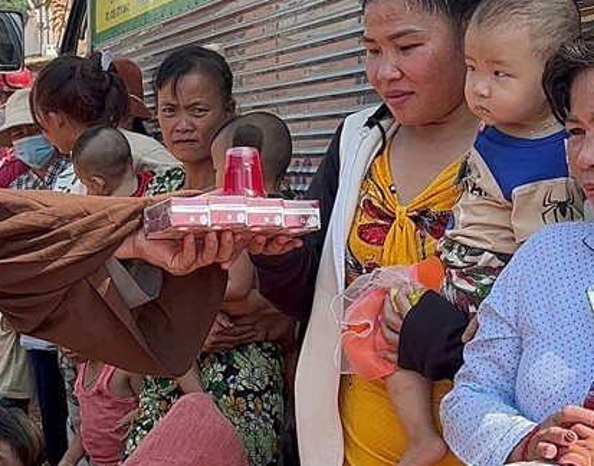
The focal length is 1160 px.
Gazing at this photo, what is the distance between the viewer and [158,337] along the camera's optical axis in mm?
2490

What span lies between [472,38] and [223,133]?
1345 millimetres

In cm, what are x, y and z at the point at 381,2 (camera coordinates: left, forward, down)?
(-18, 249, -49)

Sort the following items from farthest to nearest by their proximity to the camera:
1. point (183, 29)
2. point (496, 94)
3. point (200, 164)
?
point (183, 29) → point (200, 164) → point (496, 94)

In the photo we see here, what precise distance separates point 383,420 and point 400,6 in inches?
34.2

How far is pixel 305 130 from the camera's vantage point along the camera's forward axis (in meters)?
4.56

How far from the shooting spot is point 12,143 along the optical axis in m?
7.88

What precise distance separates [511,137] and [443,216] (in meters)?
0.24

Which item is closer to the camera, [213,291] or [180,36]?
[213,291]

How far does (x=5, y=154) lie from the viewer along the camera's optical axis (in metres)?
7.73

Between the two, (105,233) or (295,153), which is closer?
(105,233)

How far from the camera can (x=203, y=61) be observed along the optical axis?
13.4 feet

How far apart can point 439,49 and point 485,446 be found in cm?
92

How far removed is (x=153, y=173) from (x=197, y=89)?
0.63 m

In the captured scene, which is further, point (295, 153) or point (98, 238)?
point (295, 153)

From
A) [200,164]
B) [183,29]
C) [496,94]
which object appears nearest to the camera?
[496,94]

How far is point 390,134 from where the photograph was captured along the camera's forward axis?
2599 mm

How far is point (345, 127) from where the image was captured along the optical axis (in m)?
2.66

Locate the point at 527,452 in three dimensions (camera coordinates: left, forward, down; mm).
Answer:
(-348, 1788, 334)

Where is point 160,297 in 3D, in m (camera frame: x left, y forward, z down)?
(0.30, 2.49, 0.14)

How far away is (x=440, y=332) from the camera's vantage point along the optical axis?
2.19 meters

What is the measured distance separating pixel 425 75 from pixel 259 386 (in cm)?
136

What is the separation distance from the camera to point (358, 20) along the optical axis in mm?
4097
